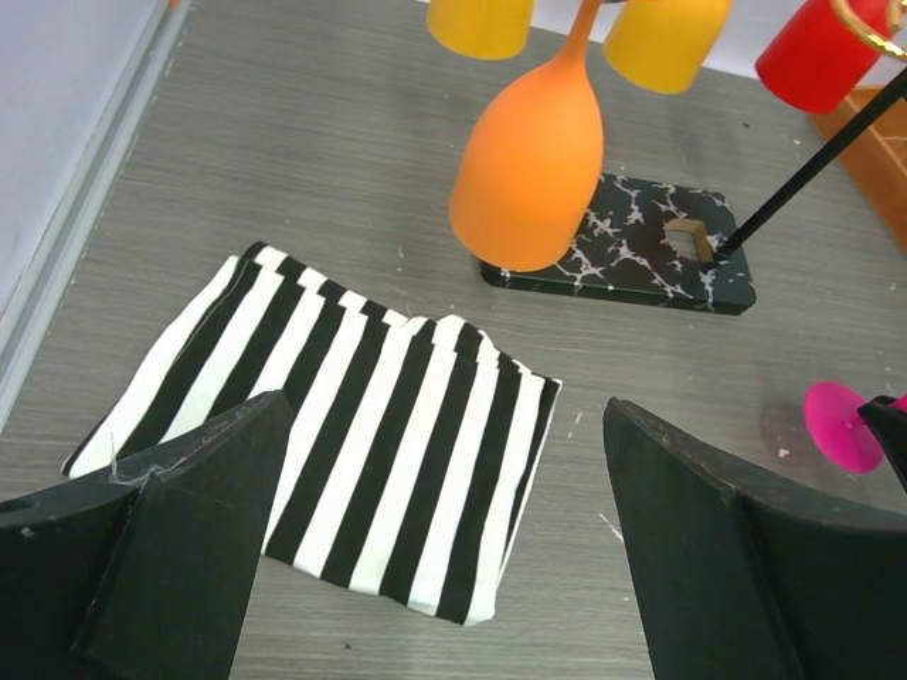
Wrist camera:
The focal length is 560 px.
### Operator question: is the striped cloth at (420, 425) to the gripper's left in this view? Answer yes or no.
Yes.

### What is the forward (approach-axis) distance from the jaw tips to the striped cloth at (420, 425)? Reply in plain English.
The approach depth from the fingertips to the striped cloth at (420, 425) is about 12.9 cm.

